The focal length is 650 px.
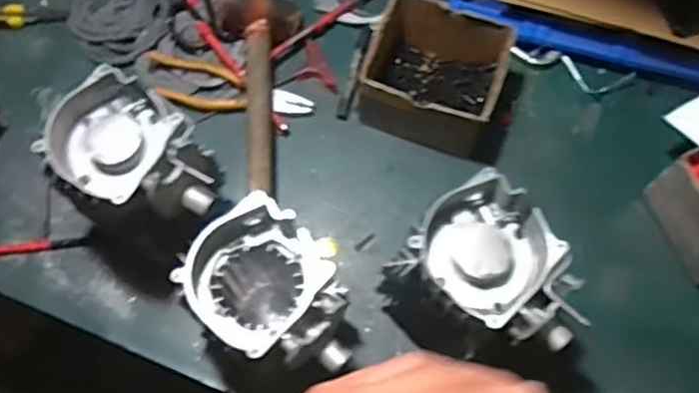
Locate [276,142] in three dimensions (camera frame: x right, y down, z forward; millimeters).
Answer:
(-91, -67, 810)

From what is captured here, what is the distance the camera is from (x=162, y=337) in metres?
0.728

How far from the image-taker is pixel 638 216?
0.774 metres

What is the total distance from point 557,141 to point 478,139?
0.324 ft

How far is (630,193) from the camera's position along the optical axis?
0.794 m

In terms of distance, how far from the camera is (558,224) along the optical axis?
0.774 m

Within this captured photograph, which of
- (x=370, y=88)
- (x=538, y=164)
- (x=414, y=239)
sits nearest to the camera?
(x=414, y=239)

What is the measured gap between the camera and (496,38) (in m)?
0.779

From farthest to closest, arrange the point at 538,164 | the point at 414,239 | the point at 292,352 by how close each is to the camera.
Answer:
the point at 538,164, the point at 414,239, the point at 292,352

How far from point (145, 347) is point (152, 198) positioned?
24.1 centimetres

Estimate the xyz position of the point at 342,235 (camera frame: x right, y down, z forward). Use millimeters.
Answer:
(-9, 48, 775)

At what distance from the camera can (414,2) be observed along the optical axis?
0.782 metres

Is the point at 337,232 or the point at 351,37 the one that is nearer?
the point at 337,232

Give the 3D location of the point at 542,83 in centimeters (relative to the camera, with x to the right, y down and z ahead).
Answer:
(24.8, -14.5, 84.6)

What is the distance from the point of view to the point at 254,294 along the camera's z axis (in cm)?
69.8

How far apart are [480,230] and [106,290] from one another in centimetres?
43.6

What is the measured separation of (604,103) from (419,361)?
621 millimetres

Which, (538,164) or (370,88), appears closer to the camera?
(370,88)

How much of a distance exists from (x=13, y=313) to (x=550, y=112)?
47.89 inches

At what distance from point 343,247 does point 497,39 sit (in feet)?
1.005

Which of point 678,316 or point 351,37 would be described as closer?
point 678,316

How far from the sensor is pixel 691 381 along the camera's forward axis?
2.365 ft

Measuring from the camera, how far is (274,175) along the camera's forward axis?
79.7 cm
